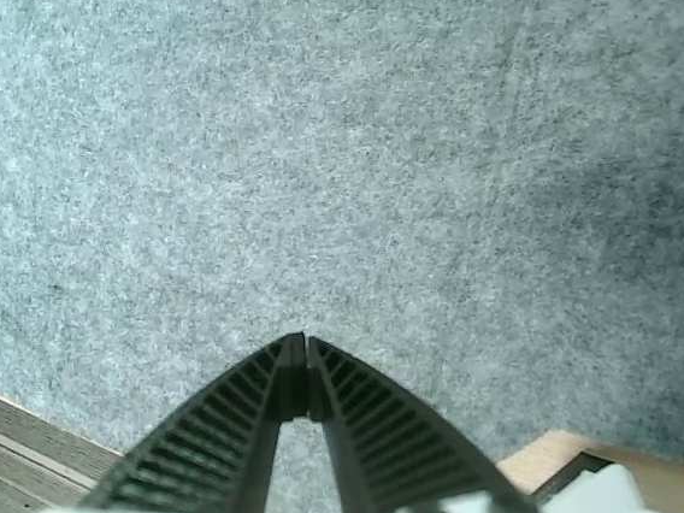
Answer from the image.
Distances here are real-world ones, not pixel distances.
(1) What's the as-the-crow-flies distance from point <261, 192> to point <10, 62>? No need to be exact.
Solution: About 19 cm.
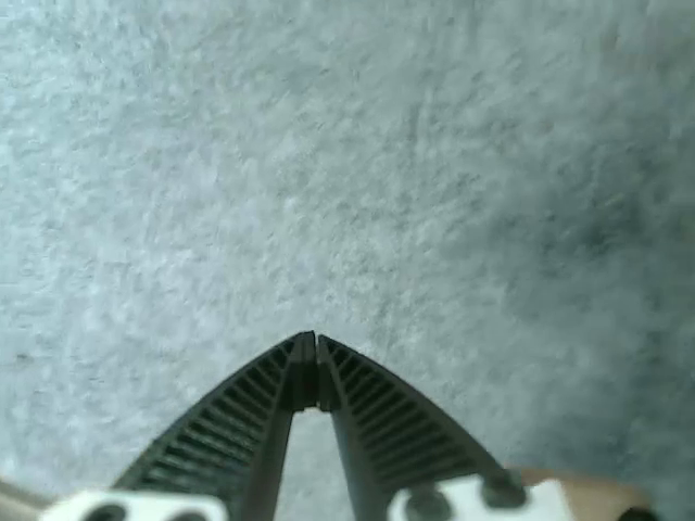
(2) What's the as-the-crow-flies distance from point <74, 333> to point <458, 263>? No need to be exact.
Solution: About 23 cm.
